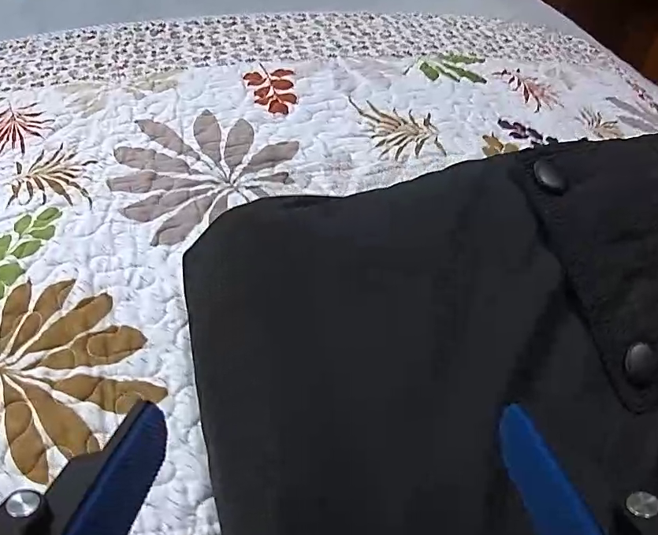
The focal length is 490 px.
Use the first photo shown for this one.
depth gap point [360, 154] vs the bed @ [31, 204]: 8.9 cm
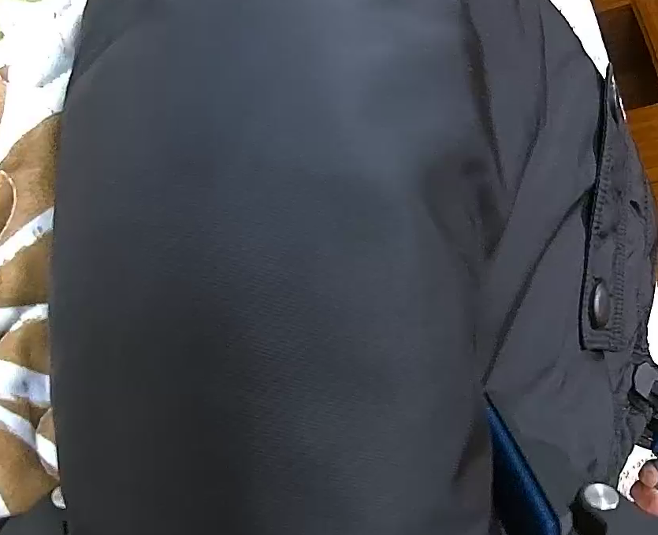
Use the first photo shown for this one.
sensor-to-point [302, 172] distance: 38.9 cm
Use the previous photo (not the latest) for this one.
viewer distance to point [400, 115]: 46.0 cm
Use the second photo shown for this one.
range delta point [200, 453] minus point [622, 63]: -170.3 cm
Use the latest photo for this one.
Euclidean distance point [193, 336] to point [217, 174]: 2.7 cm
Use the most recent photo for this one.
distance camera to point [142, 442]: 6.8 cm
